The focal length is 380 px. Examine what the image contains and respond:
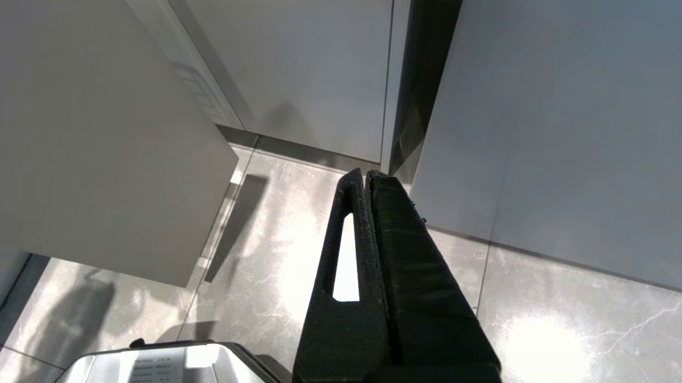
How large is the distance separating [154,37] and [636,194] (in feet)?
2.35

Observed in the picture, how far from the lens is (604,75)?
30.8 centimetres

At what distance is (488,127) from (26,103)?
1.533ft

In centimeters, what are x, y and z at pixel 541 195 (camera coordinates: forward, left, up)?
(53.7, -28.3, -0.6)

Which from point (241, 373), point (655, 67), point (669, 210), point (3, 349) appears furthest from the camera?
point (3, 349)

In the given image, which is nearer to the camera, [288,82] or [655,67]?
[655,67]

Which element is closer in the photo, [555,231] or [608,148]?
[608,148]

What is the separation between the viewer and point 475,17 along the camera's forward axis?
11.75 inches

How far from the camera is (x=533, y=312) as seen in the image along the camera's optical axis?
0.81 metres

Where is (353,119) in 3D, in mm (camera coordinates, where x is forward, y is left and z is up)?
(659, -21, 125)

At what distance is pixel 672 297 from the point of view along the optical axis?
0.79 metres

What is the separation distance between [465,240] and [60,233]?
0.75 metres

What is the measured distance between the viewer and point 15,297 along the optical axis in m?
0.81

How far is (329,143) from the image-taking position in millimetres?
774

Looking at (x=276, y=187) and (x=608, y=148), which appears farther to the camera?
(x=276, y=187)

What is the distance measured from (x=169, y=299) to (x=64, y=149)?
0.50m

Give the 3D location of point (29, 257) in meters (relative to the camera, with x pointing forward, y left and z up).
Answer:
(0.822, 0.681, -0.144)

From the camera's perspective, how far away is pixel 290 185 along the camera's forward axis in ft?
2.93

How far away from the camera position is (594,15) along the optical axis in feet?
0.87

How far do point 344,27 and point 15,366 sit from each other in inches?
37.65

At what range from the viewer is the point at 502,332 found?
2.639 ft

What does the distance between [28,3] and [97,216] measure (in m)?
0.24

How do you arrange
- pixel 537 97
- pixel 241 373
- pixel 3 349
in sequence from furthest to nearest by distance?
pixel 3 349
pixel 241 373
pixel 537 97
